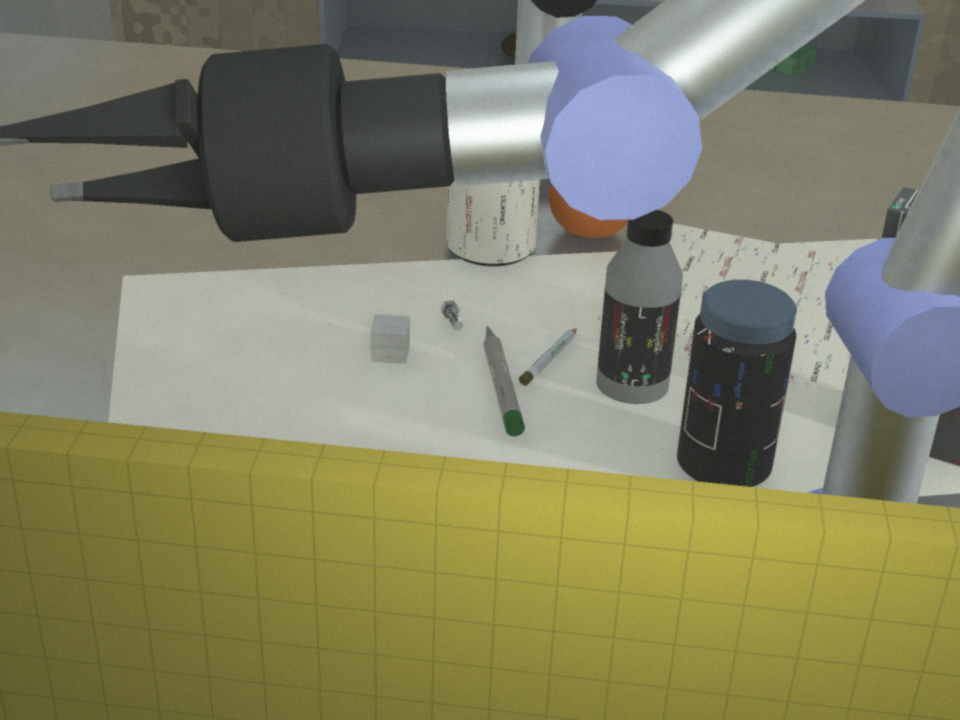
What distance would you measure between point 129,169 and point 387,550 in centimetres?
87.4

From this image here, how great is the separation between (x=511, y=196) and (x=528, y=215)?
0.028 metres

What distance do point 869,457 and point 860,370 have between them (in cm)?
5.0

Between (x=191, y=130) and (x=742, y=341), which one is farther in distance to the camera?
(x=742, y=341)

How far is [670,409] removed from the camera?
3.188 ft

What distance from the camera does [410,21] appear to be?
92.92 inches

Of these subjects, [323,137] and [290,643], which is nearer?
[290,643]

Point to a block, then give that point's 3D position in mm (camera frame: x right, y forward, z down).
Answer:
[390, 339], at (-64, 998, -15)

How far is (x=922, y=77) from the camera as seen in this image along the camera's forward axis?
11.483 feet

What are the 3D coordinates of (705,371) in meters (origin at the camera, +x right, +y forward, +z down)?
(0.138, 0.854, 0.007)

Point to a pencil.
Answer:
(547, 357)

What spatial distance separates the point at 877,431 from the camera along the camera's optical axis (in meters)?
0.749

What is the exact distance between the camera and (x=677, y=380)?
3.291ft

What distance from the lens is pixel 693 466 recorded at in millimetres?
892

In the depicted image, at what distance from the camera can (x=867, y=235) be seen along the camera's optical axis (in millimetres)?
1206

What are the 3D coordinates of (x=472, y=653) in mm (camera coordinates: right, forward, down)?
(-3, 497, 104)

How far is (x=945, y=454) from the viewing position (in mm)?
927

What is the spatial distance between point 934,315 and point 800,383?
31.4cm

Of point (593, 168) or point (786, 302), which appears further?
point (786, 302)
